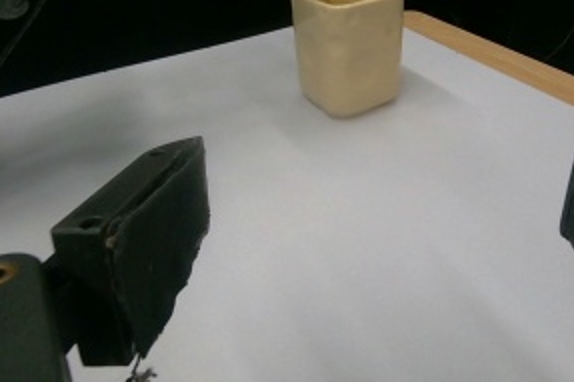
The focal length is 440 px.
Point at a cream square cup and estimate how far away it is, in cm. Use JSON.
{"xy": [349, 27], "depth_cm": 35.5}
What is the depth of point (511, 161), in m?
0.356
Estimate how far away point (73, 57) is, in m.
0.916
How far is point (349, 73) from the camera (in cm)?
38.1
